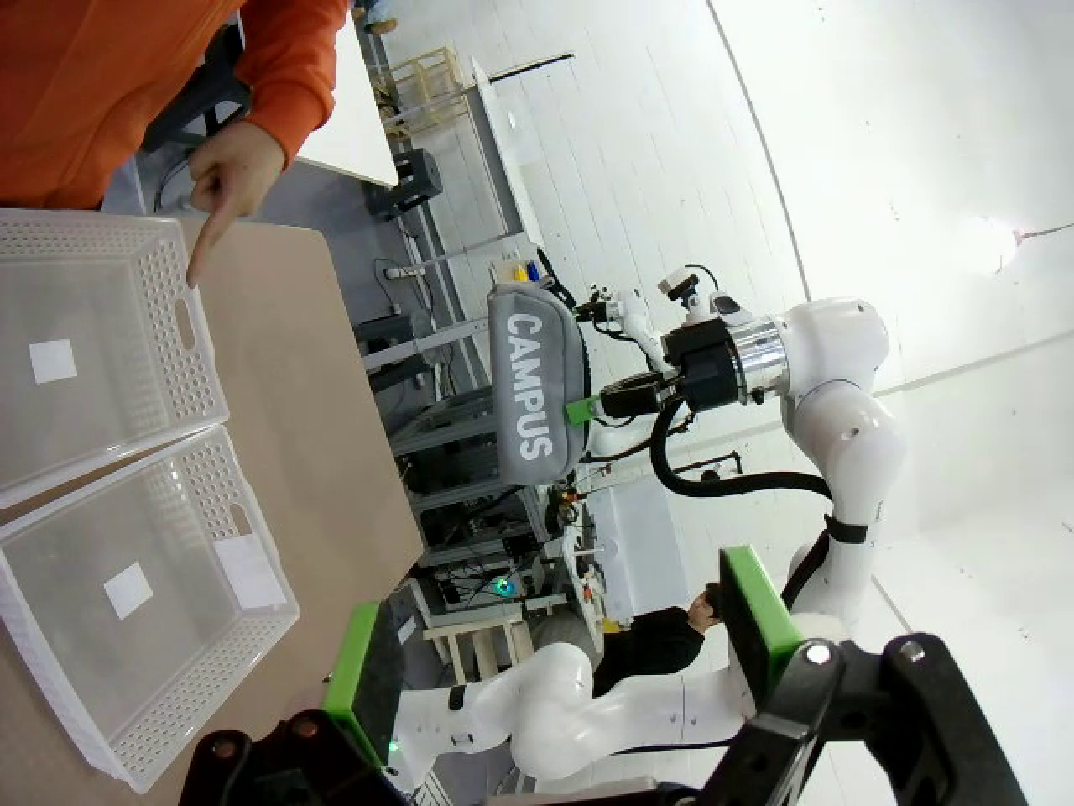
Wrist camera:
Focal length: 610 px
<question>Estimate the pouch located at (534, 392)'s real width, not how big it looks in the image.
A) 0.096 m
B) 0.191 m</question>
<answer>A) 0.096 m</answer>
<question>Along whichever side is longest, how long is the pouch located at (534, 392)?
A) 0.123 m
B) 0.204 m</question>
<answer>B) 0.204 m</answer>
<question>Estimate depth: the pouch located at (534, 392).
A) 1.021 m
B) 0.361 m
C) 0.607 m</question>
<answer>C) 0.607 m</answer>
